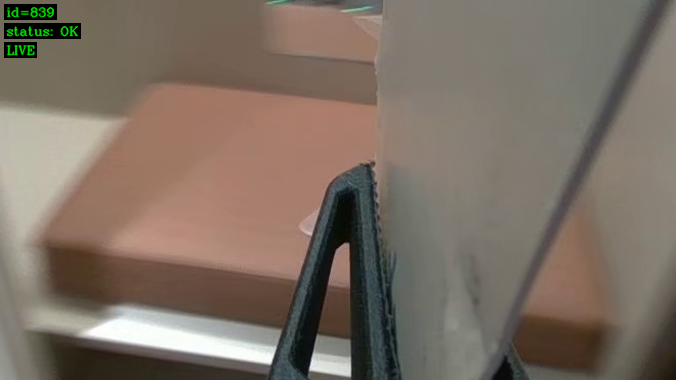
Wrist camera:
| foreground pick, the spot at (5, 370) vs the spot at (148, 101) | spot at (5, 370) |
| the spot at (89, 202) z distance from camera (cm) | 83 |
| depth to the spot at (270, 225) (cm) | 81 |
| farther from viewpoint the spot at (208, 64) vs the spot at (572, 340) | spot at (208, 64) |
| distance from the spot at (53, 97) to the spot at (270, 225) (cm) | 59 |
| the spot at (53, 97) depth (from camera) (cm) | 116 |
